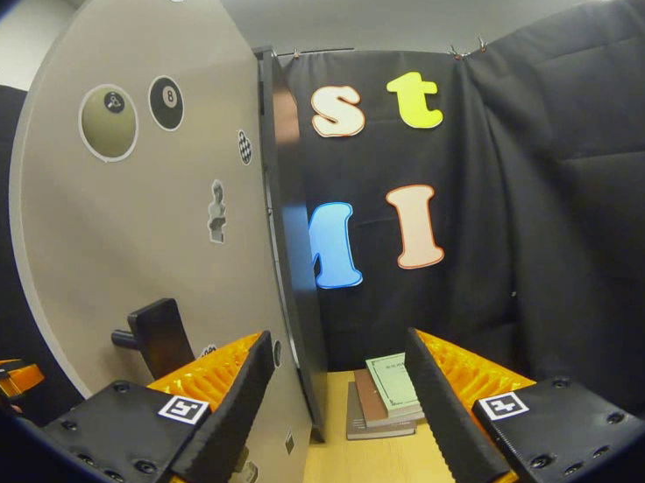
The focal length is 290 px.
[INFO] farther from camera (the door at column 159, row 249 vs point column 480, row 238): point column 480, row 238
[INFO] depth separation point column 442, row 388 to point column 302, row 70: 759 millimeters
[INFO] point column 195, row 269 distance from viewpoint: 197 millimeters
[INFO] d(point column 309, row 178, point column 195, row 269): 694 millimeters
